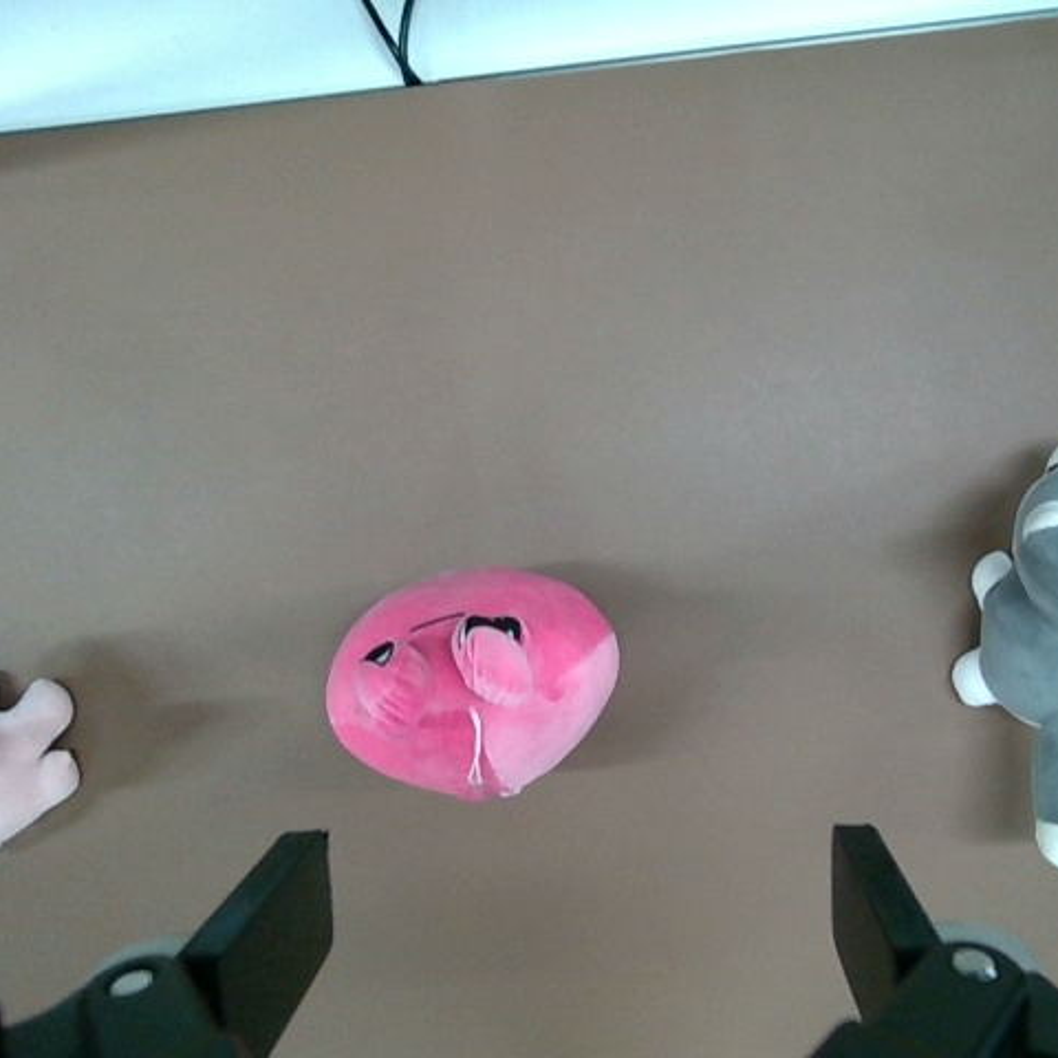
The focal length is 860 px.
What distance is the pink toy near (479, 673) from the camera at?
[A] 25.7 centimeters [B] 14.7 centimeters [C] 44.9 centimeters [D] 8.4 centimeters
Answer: [C]
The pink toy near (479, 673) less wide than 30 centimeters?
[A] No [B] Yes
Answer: [B]
